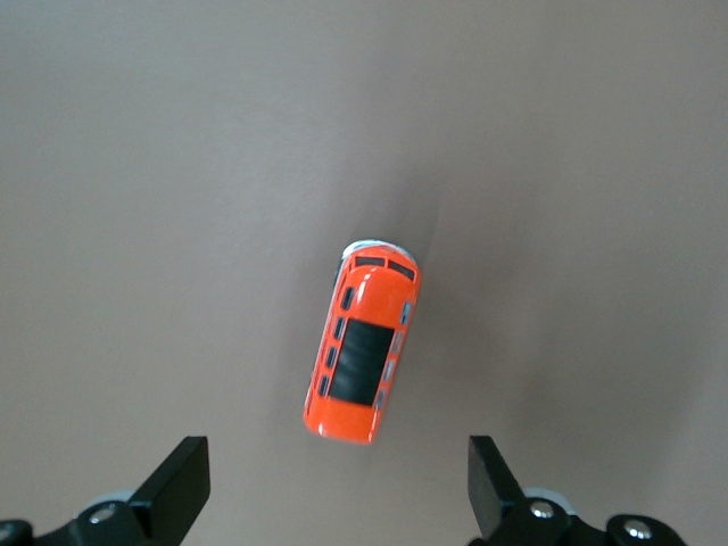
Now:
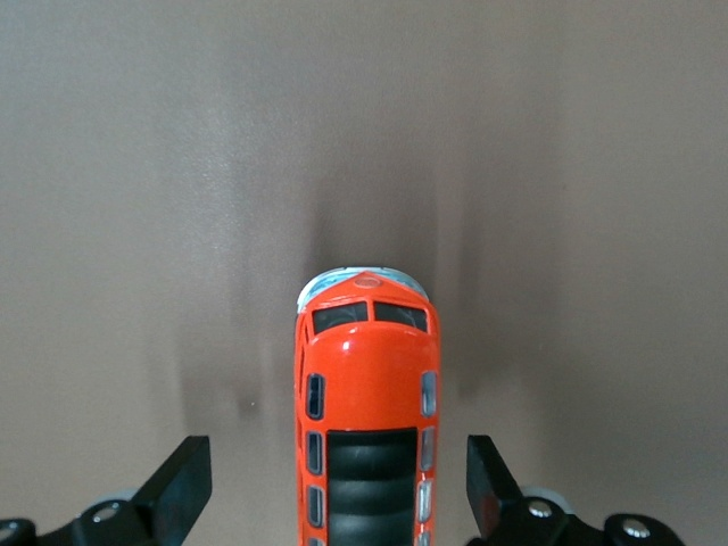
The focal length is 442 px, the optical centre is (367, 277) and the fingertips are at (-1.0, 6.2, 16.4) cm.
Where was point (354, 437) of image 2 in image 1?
[362, 324]
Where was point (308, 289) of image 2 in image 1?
[353, 246]
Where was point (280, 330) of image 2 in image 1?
[326, 268]
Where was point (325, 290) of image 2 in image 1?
[363, 248]
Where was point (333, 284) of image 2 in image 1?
[368, 246]
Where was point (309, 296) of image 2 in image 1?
[354, 249]
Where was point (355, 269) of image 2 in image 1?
[381, 242]
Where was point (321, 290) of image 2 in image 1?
[361, 248]
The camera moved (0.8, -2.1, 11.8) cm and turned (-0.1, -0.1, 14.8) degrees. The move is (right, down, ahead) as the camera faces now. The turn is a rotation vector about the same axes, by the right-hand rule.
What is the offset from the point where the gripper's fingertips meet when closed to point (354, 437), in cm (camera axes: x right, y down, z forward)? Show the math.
In image 1: (362, 324)
Lens distortion: small
With the camera's turn undone = (362, 324) rotated by (0.1, 0.1, -14.8) degrees = (375, 323)
Shift in y = 323 − 437 = -114 px
Pixels from centre = 323 − 277 = 46 px
Depth = (focal length × move down − pixels from centre × move ahead) ÷ shift = (442 × (-2.1) − 46 × 11.8) ÷ (-114) = (-928.2 − 542.8) ÷ (-114) = -1471 ÷ (-114) = 12.9 cm
Right of the camera = (x − centre x) × depth ÷ focal length = (354 − 367) × 12.9 ÷ 442 = -0.4 cm
Down from the camera = (y − centre y) × depth ÷ focal length = (437 − 277) × 12.9 ÷ 442 = 4.7 cm
Offset = (right, down, depth) − fingertips = (-0.4, 4.7, 12.9) − (-1.0, 6.2, 16.4) = (0.6, -1.5, -3.5) cm
Between the fingers? no
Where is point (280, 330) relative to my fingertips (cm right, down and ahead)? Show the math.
In image 1: (326, 268)
Lens distortion: small
With the camera's turn undone = (326, 268) rotated by (0.1, 0.1, -14.8) degrees = (326, 278)
Shift in y = 278 − 330 = -52 px
Pixels from centre = 278 − 277 = 1 px
Depth = (focal length × move down − pixels from centre × move ahead) ÷ shift = (442 × (-2.1) − 1 × 11.8) ÷ (-52) = (-928.2 − 11.8) ÷ (-52) = -940 ÷ (-52) = 18.1 cm
Right of the camera = (x − centre x) × depth ÷ focal length = (280 − 367) × 18.1 ÷ 442 = -3.6 cm
Down from the camera = (y − centre y) × depth ÷ focal length = (330 − 277) × 18.1 ÷ 442 = 2.2 cm
Offset = (right, down, depth) − fingertips = (-3.6, 2.2, 18.1) − (-1.0, 6.2, 16.4) = (-2.6, -4.0, 1.7) cm
Between the fingers? no
